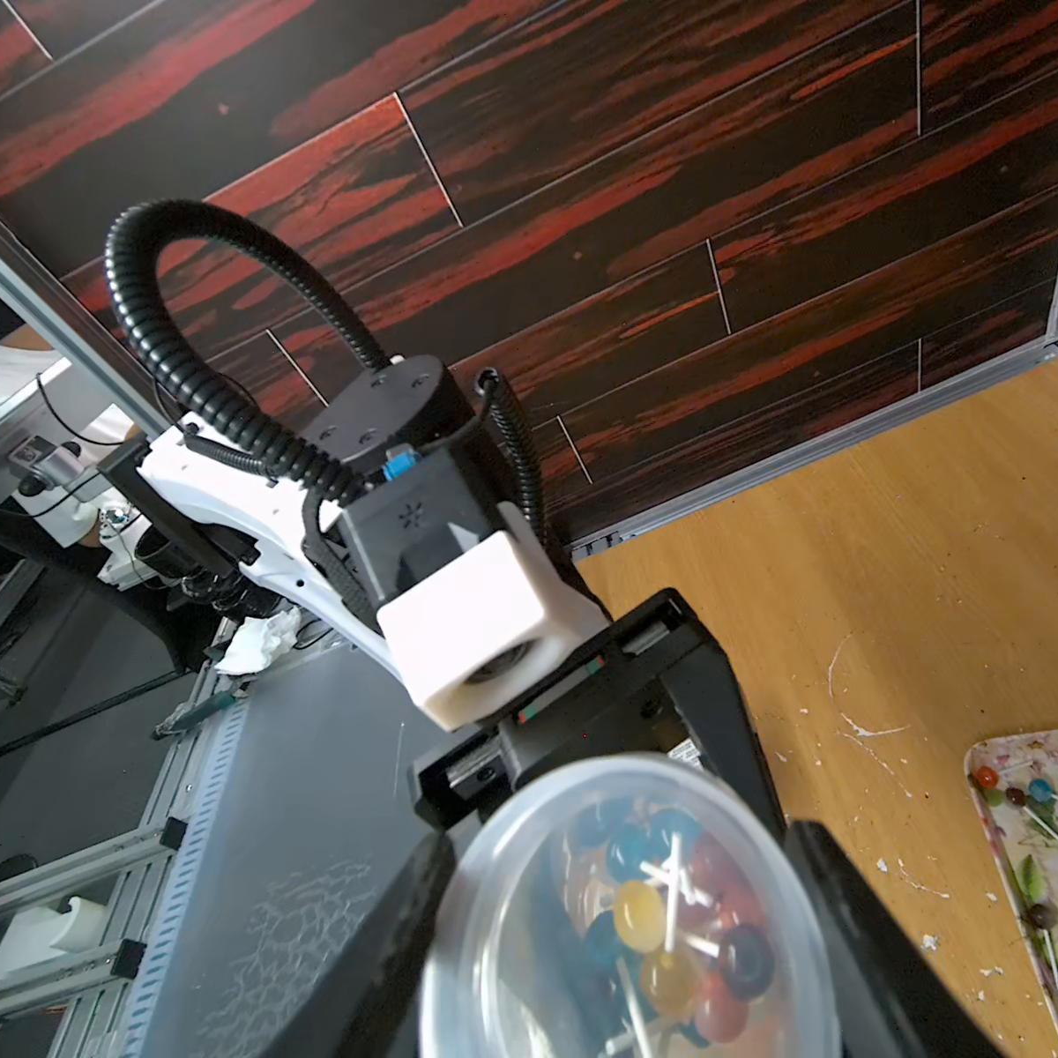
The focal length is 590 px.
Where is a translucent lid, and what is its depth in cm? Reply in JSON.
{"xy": [605, 839], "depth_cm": 8.8}
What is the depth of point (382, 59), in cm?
48.7
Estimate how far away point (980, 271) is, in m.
0.70
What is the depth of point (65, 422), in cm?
71.8
